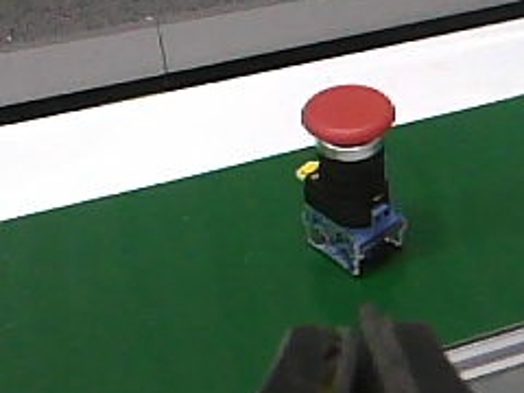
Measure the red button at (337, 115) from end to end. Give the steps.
True size: about 3.7 cm
Endpoints: (302, 115), (394, 115)
Size in the image = 394 - 302 = 92 px
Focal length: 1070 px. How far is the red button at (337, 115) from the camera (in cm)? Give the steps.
Distance from the camera = focal length * true size / size in the image = 1070 * 3.7 / 92 = 43.0 cm
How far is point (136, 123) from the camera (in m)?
0.684
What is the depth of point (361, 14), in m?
0.736
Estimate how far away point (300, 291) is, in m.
0.457
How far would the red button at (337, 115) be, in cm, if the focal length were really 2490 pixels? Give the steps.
Distance from the camera = focal length * true size / size in the image = 2490 * 3.7 / 92 = 100.1 cm
